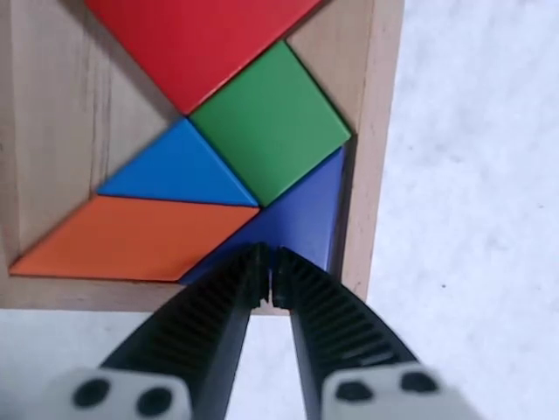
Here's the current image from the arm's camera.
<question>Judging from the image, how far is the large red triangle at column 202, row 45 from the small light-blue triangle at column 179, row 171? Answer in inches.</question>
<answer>1.4</answer>
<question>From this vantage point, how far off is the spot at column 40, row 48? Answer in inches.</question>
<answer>4.5</answer>
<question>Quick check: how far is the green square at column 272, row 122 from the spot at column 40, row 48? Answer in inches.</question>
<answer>2.8</answer>
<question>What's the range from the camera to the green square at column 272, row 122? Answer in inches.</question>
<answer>4.5</answer>
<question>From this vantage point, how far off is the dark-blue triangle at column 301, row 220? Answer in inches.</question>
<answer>4.8</answer>
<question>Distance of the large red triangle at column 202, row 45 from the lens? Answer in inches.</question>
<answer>4.2</answer>
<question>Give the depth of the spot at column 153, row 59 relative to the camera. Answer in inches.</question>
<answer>4.2</answer>
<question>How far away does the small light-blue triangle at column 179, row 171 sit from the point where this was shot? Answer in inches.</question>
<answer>4.5</answer>
